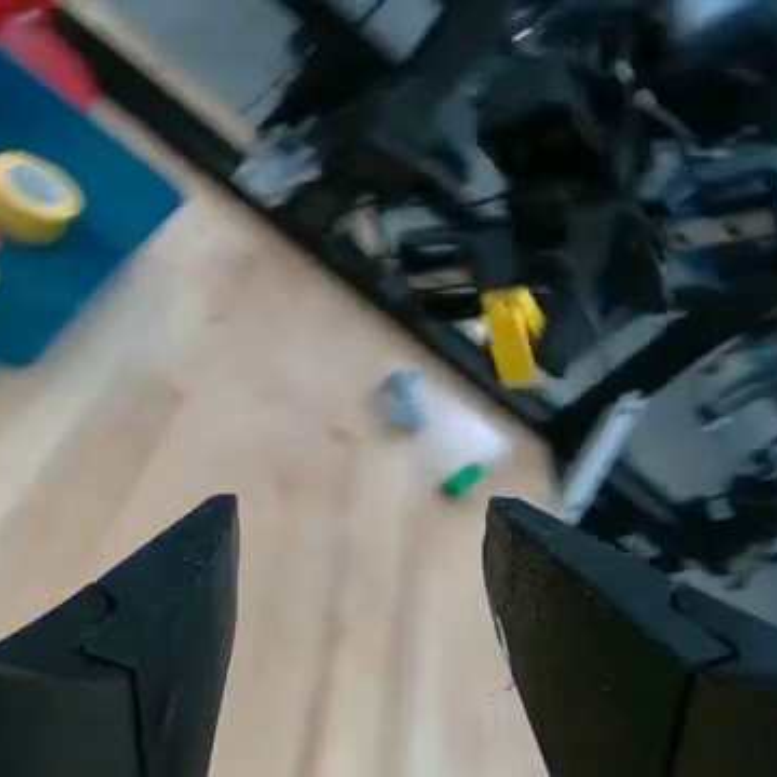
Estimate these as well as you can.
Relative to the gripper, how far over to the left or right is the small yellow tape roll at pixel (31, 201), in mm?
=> Estimate: 179mm to the left.
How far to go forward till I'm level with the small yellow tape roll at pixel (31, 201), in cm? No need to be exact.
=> About 36cm along the axis.
